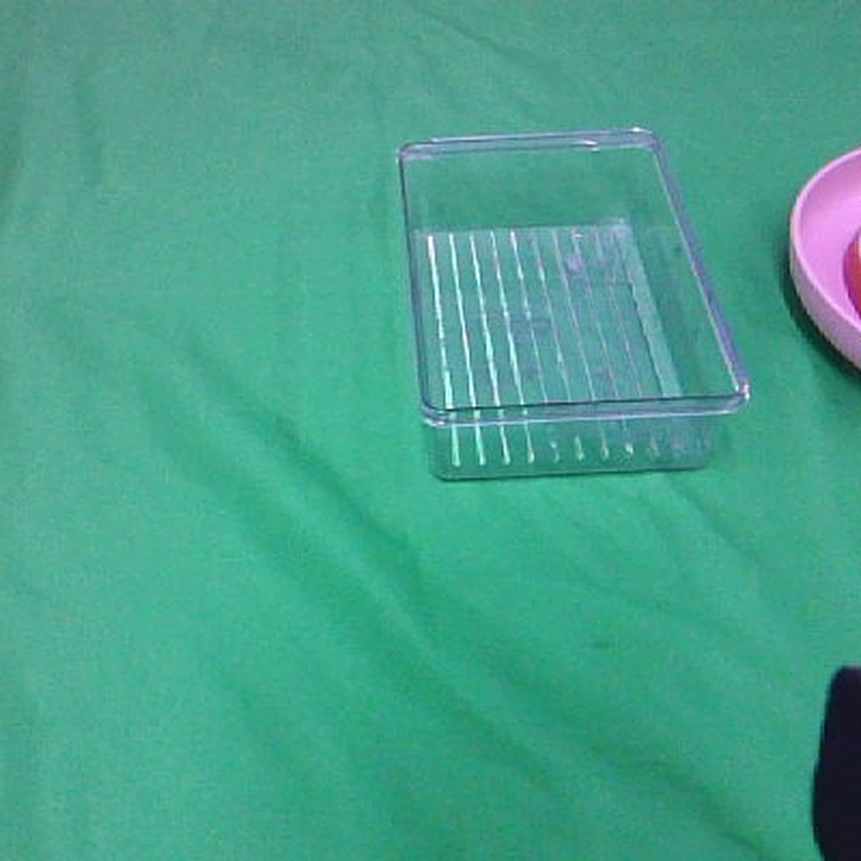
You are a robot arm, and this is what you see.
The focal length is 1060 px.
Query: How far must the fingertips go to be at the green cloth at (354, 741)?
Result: 272 millimeters.
